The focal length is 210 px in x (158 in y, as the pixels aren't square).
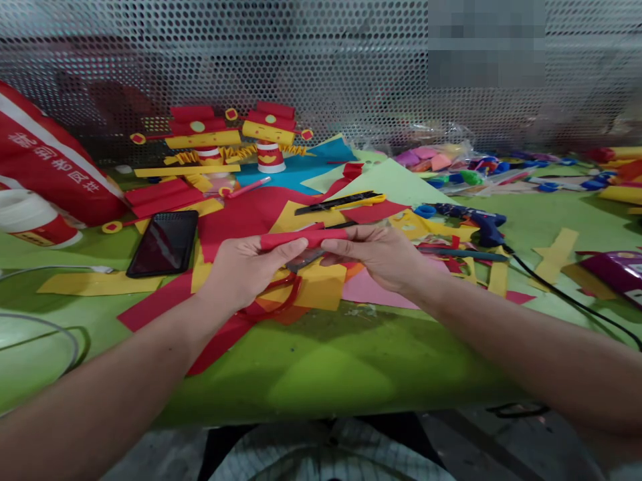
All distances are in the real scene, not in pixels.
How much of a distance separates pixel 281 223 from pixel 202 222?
14.1cm

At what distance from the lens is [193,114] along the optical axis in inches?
15.23

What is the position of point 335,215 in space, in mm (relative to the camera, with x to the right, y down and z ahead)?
(25, -61, 394)

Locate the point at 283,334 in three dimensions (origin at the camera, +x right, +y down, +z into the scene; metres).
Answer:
(-0.040, 0.133, 0.217)

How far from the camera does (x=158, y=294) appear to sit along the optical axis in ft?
0.785

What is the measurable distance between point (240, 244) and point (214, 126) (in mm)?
421

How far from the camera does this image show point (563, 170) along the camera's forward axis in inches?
24.37

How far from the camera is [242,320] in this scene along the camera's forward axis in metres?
0.222

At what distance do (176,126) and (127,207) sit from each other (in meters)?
0.231

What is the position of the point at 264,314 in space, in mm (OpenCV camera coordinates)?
(-65, 112, 231)

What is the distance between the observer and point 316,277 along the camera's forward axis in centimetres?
27.7

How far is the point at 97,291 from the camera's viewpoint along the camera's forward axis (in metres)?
0.230

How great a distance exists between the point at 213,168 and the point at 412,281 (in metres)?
0.490

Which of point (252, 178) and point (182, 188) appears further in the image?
point (252, 178)

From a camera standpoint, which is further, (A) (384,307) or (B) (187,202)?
(B) (187,202)

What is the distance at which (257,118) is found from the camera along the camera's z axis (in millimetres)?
420

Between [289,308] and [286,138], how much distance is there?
0.437 m

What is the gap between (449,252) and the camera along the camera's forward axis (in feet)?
1.090

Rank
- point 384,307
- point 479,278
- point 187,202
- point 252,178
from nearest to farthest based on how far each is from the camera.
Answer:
point 384,307
point 479,278
point 187,202
point 252,178

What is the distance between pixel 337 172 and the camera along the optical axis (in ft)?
1.632

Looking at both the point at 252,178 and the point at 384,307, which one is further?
the point at 252,178

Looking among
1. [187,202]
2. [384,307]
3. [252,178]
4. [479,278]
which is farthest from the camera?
[252,178]

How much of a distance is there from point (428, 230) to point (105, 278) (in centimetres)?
46.4
